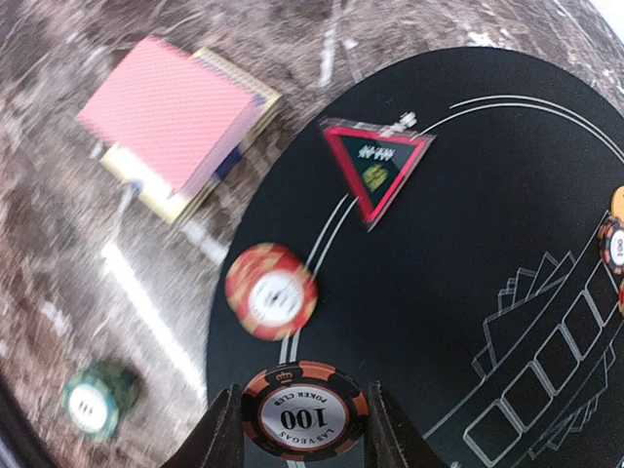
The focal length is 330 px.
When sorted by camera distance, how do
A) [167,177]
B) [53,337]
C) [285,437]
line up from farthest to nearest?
[53,337], [167,177], [285,437]

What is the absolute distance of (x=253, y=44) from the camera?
20.3 centimetres

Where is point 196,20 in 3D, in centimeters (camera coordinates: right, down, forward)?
(-7.9, -15.8, 20.4)

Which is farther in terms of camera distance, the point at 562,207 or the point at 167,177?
the point at 562,207

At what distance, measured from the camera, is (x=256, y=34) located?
204 mm

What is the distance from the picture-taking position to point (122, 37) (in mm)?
202

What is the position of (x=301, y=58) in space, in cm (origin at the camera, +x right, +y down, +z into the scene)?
(-0.1, -11.7, 20.2)

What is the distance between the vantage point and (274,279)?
0.558ft

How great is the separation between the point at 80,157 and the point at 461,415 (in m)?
0.308

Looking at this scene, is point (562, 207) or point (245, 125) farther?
point (562, 207)

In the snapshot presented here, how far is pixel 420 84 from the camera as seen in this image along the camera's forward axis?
201 mm

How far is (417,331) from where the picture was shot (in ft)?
0.601

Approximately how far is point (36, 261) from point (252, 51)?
0.210 meters

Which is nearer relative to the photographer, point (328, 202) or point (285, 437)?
point (285, 437)

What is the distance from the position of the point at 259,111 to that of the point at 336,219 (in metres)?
0.074

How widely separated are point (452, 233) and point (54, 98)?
0.998 feet

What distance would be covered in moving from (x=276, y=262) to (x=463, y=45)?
0.214 meters

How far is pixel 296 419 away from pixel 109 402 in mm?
122

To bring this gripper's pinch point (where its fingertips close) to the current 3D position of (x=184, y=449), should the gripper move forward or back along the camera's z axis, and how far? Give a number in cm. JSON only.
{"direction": "back", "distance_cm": 3.5}

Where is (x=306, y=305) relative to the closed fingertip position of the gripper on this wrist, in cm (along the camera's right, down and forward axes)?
(0.1, -1.5, 7.6)

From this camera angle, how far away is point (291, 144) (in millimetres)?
193

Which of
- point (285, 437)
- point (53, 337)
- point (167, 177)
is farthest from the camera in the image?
point (53, 337)

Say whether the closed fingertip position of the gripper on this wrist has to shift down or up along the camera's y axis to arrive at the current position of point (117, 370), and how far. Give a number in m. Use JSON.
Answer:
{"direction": "down", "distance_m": 0.030}

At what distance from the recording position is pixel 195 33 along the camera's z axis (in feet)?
0.666

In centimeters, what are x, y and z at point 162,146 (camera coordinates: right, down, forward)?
(-7.2, -4.5, 15.7)

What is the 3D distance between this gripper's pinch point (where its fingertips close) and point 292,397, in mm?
6

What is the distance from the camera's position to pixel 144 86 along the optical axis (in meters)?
0.161
